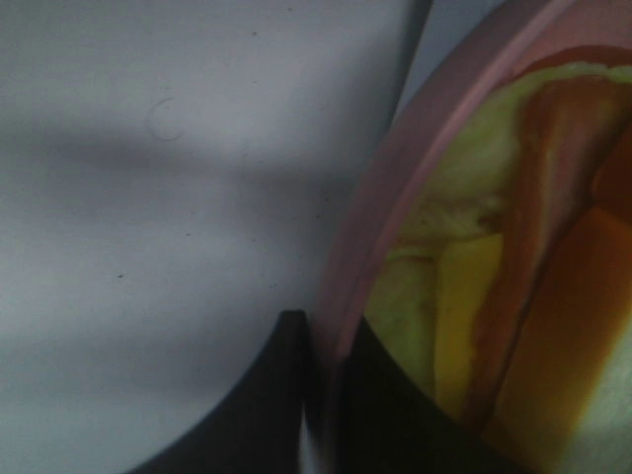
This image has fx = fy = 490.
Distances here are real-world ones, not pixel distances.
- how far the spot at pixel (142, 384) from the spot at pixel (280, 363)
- Best guess: 13.3 centimeters.
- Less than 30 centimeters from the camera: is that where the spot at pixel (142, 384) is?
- yes
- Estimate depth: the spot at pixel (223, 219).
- About 19.5 centimeters.
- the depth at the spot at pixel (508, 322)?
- Looks like 11.7 centimeters.
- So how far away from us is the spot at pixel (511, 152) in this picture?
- About 10.7 centimeters.
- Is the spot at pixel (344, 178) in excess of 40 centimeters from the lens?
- no
